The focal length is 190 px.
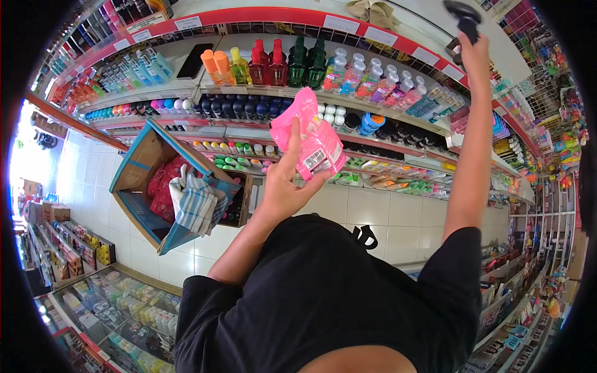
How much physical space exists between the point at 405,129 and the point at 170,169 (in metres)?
0.881

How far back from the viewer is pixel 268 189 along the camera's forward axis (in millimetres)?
274

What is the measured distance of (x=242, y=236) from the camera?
325mm

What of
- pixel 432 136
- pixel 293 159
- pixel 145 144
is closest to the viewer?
pixel 293 159

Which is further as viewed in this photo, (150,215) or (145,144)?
(150,215)

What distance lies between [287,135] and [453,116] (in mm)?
744

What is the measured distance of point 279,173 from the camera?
0.827 ft

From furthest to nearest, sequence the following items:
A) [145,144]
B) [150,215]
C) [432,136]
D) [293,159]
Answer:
[432,136], [150,215], [145,144], [293,159]

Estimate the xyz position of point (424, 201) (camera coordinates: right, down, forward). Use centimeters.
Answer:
(123.5, 13.6, 165.2)

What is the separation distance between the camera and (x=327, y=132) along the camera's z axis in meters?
0.276

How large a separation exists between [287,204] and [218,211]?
0.261m

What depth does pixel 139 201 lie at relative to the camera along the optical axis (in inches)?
18.25

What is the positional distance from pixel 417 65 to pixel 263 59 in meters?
0.635

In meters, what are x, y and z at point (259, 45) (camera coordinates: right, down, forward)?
(-0.102, -0.336, 0.348)

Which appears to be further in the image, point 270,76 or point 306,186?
point 270,76

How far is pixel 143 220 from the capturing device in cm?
39.6

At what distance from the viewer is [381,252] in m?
1.551

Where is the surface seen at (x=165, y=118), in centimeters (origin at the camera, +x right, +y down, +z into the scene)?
(-59.0, -29.8, 62.6)

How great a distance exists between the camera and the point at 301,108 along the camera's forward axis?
0.863 feet

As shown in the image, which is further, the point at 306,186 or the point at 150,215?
the point at 150,215

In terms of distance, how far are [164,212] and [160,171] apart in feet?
0.476

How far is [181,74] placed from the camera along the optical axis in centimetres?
44.9

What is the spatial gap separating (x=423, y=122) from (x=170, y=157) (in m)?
0.903
